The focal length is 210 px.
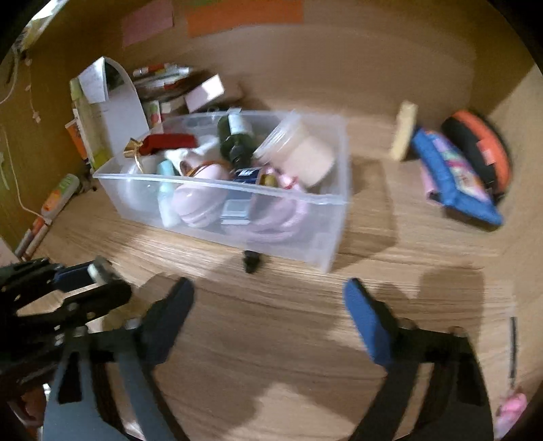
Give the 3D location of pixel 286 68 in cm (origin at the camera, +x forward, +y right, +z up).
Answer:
(27.4, 3.0, 25.8)

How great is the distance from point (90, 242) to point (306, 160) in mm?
278

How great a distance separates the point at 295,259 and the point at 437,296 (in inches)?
5.56

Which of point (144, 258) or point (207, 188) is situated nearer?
point (207, 188)

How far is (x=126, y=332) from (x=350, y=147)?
1.219 ft

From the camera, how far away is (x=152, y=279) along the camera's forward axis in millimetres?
167

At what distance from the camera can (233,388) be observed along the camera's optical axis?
10.7 cm

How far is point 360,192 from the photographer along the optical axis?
237 mm

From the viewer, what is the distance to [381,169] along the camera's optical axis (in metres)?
0.275

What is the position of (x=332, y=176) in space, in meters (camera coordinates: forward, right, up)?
(0.201, 0.064, 0.050)

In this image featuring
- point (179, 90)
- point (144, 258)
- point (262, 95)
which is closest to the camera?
point (144, 258)

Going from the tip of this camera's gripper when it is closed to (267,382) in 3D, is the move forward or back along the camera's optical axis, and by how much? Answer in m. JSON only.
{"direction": "back", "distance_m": 0.019}

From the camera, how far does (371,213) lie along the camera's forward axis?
21.2cm

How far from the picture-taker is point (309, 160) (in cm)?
18.8

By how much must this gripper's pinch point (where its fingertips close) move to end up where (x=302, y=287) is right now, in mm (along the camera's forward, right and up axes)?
(30, 26, -12)

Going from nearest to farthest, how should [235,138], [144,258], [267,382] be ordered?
[267,382] < [144,258] < [235,138]

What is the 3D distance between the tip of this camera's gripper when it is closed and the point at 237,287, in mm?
43

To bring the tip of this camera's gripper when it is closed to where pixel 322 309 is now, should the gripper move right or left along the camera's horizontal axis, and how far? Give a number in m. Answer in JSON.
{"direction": "right", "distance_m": 0.040}

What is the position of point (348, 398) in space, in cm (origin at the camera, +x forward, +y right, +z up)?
(9.6, 5.3, -11.4)

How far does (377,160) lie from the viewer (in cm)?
29.2

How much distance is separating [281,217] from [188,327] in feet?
0.353

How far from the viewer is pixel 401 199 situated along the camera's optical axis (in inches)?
8.93

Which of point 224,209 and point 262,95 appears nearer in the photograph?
point 224,209

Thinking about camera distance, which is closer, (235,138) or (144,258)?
(144,258)

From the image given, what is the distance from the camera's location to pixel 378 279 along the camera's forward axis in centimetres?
15.8

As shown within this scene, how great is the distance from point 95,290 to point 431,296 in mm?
260

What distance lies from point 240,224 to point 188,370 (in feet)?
0.386
